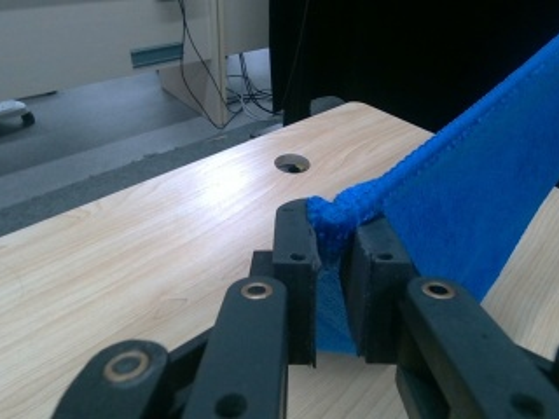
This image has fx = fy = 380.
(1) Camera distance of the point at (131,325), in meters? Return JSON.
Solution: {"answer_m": 0.32}
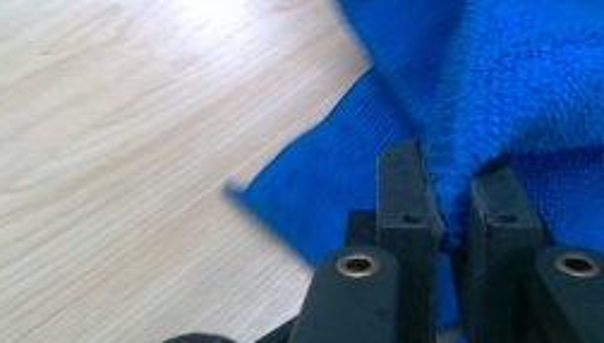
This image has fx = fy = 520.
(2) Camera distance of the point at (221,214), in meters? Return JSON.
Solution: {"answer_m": 0.17}
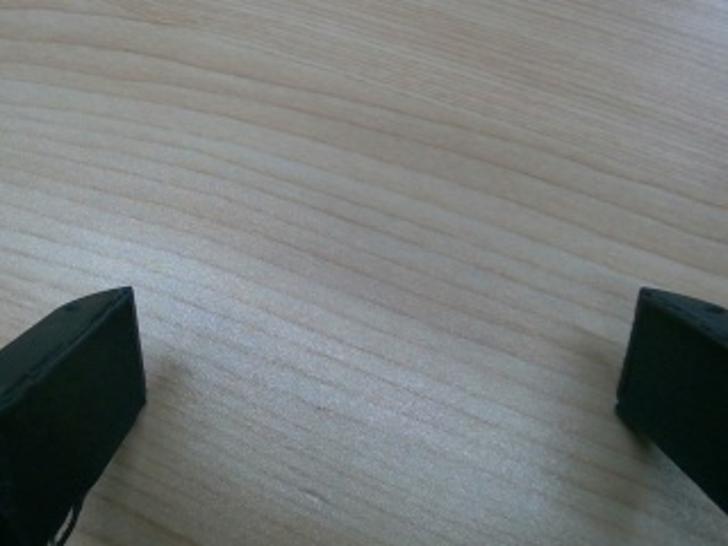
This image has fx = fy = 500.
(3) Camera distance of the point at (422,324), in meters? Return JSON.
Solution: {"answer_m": 0.10}
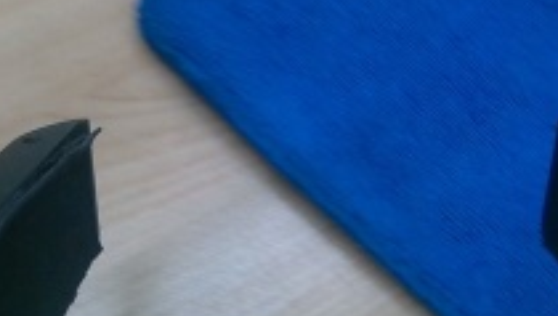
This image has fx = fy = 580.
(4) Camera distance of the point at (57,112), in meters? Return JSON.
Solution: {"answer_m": 0.15}
